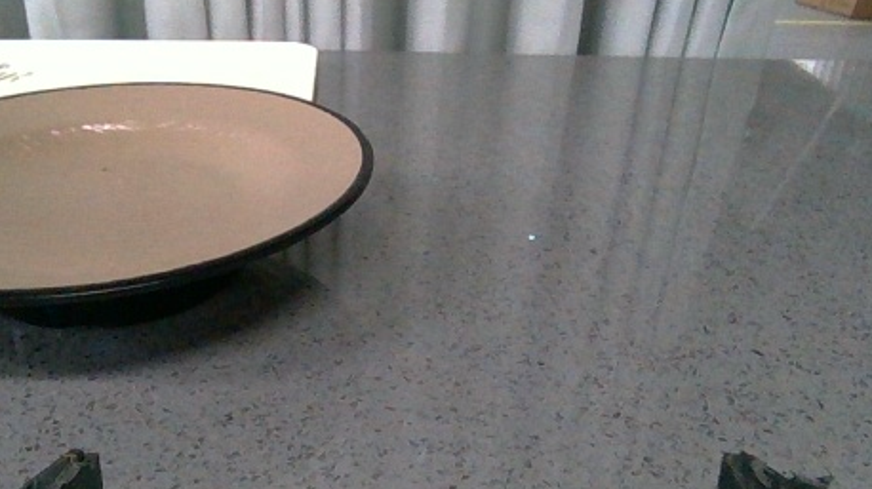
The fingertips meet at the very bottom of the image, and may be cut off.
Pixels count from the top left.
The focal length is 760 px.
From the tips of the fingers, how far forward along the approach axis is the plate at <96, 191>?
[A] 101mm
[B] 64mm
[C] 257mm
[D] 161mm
C
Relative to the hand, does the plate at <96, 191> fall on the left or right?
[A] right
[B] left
B
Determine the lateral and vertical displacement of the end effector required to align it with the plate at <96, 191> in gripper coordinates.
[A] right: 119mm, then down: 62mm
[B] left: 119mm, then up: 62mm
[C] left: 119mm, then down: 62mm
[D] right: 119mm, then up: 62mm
C
